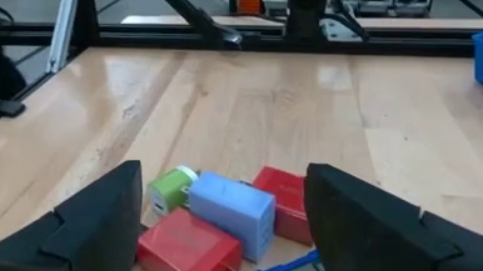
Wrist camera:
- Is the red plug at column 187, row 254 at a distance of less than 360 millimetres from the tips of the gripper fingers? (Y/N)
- Y.
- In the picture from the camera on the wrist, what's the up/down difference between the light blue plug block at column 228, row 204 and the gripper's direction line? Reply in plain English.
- In the tool frame, the up-or-down offset from the tool line to the light blue plug block at column 228, row 204 is 102 millimetres down.
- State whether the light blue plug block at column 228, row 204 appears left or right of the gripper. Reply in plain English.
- Relative to the end effector, the light blue plug block at column 228, row 204 falls on the right.
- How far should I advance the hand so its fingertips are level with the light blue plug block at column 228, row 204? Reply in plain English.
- For the fingertips to be even with the light blue plug block at column 228, row 204, the arm must advance 137 millimetres.
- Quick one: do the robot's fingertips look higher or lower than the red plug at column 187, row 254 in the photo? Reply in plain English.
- The robot's fingertips are higher in the photo.
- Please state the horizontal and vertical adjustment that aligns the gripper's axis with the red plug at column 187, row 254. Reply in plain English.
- The sideways and vertical offset from the gripper's axis to the red plug at column 187, row 254 is 8 millimetres left and 124 millimetres down.
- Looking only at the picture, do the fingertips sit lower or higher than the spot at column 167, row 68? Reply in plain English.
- In the picture, the fingertips appear lower than the spot at column 167, row 68.
